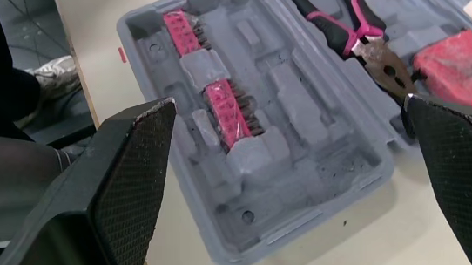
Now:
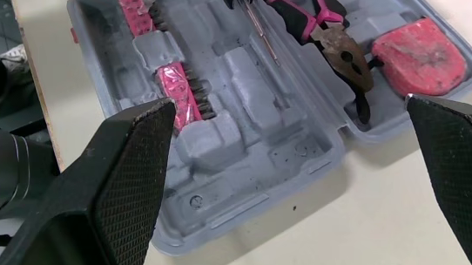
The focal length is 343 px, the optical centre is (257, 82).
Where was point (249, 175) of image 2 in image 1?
[299, 190]
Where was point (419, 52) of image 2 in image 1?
[463, 65]
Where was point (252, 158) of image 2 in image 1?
[300, 173]
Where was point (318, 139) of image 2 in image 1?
[365, 153]
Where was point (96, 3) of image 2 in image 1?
[143, 24]
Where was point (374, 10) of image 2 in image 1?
[413, 23]
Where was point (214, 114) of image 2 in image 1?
[263, 130]
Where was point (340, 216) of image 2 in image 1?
[392, 231]
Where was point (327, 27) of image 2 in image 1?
[367, 42]
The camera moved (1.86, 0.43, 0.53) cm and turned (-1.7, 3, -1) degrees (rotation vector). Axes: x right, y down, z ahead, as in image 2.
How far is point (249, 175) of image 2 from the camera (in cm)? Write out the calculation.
Match in image 1: (299, 190)
Lens distortion: small
With the camera's turn undone = (299, 190) rotated by (1.7, -3, 1) degrees = (279, 179)
Disparity in x = 279 - 249 = 30 px
Pixels from centre = 279 - 257 = 22 px
Depth = (focal length × move right - pixels from centre × move ahead) / disparity = (343 × 1.86 - 22 × 0.53) / 30 = (637.98 - 11.66) / 30 = 626.32 / 30 = 20.9 cm
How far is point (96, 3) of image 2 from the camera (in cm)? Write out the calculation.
Match in image 1: (143, 24)
Lens distortion: small
With the camera's turn undone = (143, 24) rotated by (1.7, -3, 1) degrees = (123, 10)
Disparity in x = 123 - 96 = 27 px
Pixels from centre = 123 - 257 = -134 px
Depth = (focal length × move right - pixels from centre × move ahead) / disparity = (343 × 1.86 - (-134) × 0.53) / 27 = (637.98 - (-71.02)) / 27 = 709 / 27 = 26.3 cm
